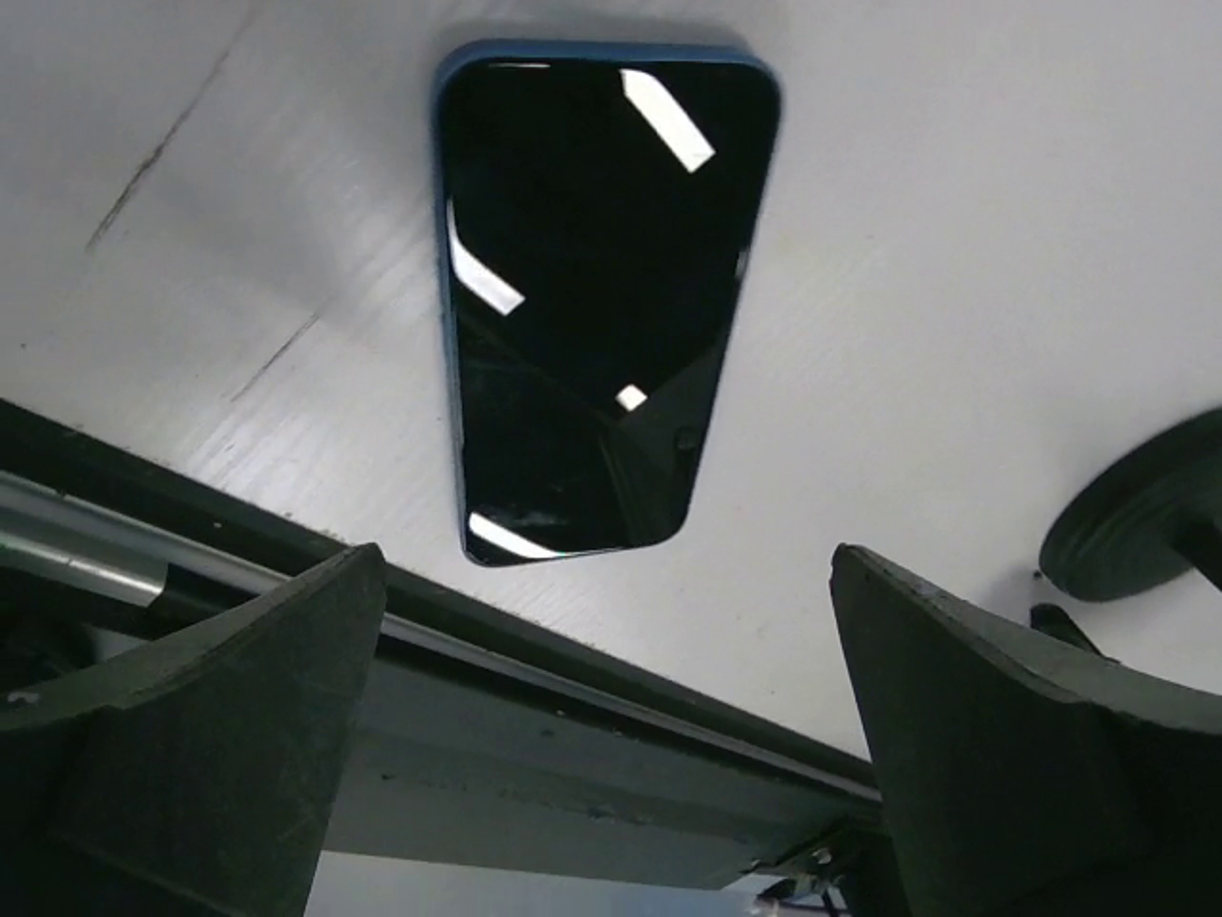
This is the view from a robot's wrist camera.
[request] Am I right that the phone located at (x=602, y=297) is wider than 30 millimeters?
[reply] Yes
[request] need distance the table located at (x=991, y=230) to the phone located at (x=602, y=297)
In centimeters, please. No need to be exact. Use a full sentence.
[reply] A string stretched from the table located at (x=991, y=230) to the phone located at (x=602, y=297) would measure 11 centimeters.
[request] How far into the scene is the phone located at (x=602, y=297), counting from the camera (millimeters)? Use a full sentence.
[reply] The camera sees the phone located at (x=602, y=297) at a depth of 177 millimeters.
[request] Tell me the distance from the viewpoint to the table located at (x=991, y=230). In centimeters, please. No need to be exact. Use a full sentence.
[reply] Measured from the camera, the table located at (x=991, y=230) is 20 centimeters away.
